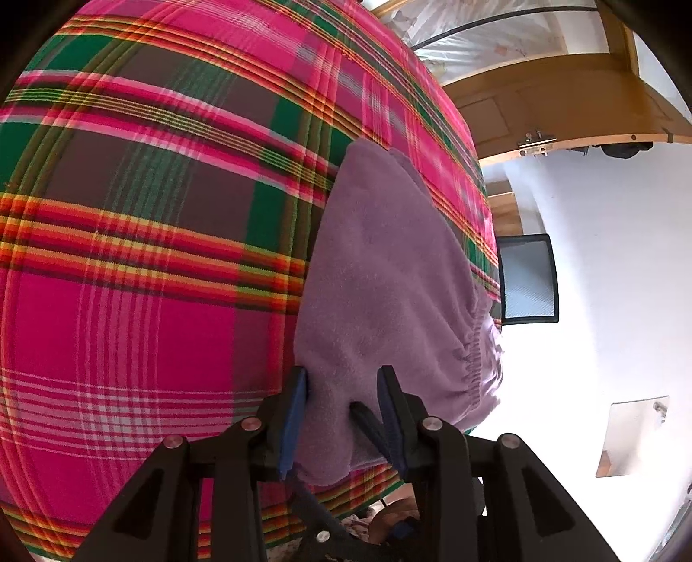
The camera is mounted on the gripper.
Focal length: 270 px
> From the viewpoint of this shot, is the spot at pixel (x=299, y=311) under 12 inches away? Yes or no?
Yes
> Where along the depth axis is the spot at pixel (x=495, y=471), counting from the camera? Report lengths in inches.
2.3 inches
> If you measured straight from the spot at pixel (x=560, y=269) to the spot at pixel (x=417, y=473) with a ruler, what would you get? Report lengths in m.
1.410 meters
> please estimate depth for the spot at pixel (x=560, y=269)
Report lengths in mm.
977 millimeters
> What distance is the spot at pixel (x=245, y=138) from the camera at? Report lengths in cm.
12.0 centimeters
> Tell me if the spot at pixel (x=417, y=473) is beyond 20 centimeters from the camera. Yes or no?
No
